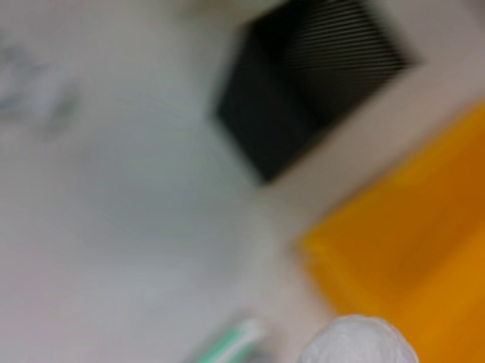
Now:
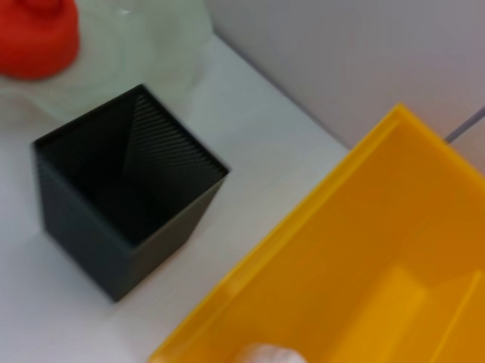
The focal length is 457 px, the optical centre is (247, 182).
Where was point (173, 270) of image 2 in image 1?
[336, 160]
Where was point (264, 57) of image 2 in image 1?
out of view
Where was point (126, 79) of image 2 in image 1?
out of view
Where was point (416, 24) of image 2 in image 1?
out of view
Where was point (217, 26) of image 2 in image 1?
out of view
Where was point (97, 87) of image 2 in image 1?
out of view
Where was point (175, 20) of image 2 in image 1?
out of view
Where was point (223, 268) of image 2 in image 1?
[383, 162]
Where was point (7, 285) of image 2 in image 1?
[196, 158]
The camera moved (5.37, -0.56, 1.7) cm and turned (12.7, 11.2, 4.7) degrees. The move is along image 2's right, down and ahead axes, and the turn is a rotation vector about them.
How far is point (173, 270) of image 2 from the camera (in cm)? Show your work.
Same point in image 1: (336, 160)
Lens distortion: small
Corrected for the turn = (336, 160) rotated by (-12.7, -11.2, -4.7) degrees = (248, 258)
Parallax in x = 248 − 173 = 75 px
Pixels from centre = 248 − 247 = 1 px
Depth = (focal length × move right − pixels from centre × move ahead) / parallax = (457 × 5.37 − 1 × 1.7) / 75 = (2454.09 − 1.7) / 75 = 2452.39 / 75 = 32.7 cm
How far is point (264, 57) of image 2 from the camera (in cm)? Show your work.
Same point in image 1: out of view, so can't triangulate
Estimated depth ≈ 44.6 cm
